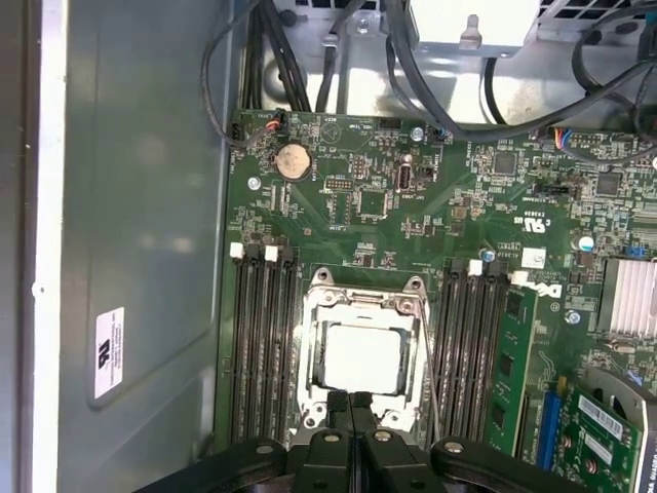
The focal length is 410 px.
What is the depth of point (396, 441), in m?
0.110
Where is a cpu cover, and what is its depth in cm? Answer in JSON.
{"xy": [364, 303], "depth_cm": 24.2}
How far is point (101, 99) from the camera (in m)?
0.124
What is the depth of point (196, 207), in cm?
21.3
